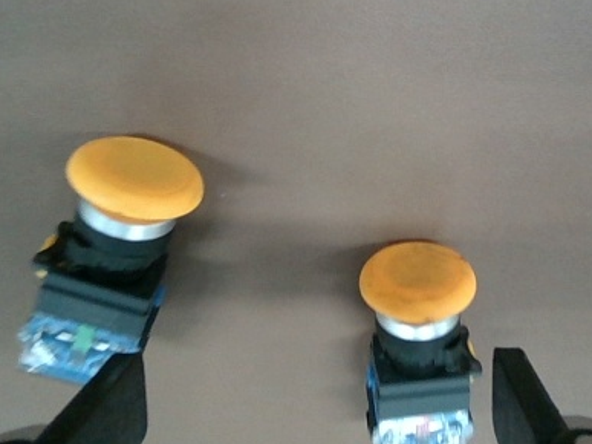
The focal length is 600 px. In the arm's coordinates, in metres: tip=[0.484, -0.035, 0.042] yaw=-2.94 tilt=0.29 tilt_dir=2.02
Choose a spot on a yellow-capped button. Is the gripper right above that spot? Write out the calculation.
Yellow-capped button: at (418, 282)
Where the gripper would land: (319, 257)
Offset right in the picture ≈ 0.032 m
Offset up in the picture ≈ 0.003 m
Picture right, in the arm's axes = (cos(yaw), sin(yaw)) = (cos(-2.94), sin(-2.94)) = (-0.980, -0.200)
Picture up, in the arm's axes = (-sin(yaw), cos(yaw)) = (0.200, -0.980)
Move = offset right * picture right + offset up * picture up = 0.032 * (-0.980, -0.200) + 0.003 * (0.200, -0.980) = (-0.031, -0.009) m
Target = tip + move = (0.484, -0.035) + (-0.031, -0.009) = (0.453, -0.044) m
Length of the move = sqrt((-0.031)^2 + (-0.009)^2) = 0.032 m
Lined up (within 0.02 m)? 0.032 >= 0.02, so no
